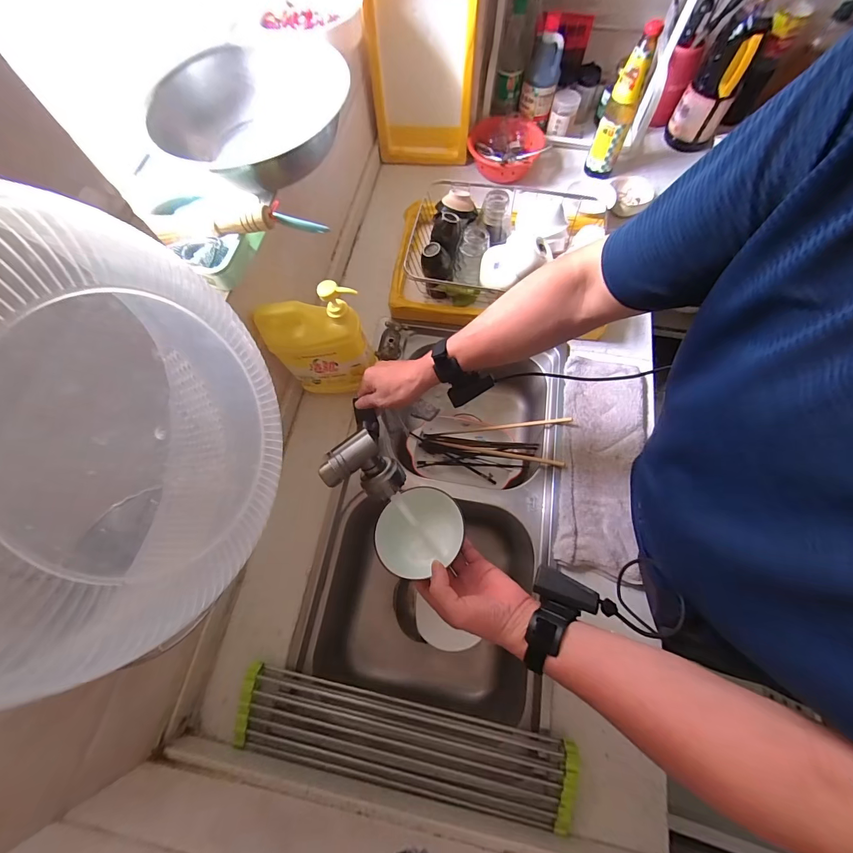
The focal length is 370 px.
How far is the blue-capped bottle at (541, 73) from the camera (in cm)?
89.8
